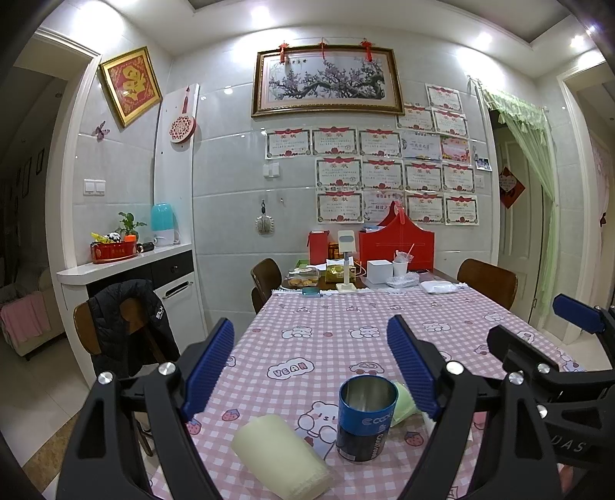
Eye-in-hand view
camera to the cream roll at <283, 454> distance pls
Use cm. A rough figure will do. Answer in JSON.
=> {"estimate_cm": 18}
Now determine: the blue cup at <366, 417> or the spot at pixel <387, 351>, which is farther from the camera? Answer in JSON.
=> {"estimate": "spot at pixel <387, 351>"}
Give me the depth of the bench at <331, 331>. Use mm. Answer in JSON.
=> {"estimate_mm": 599}
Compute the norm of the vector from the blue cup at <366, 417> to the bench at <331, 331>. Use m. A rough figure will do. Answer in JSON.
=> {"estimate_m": 0.41}
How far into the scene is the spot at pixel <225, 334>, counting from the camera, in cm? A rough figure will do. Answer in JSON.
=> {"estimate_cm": 11}
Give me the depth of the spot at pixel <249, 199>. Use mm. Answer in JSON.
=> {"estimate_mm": 1393}
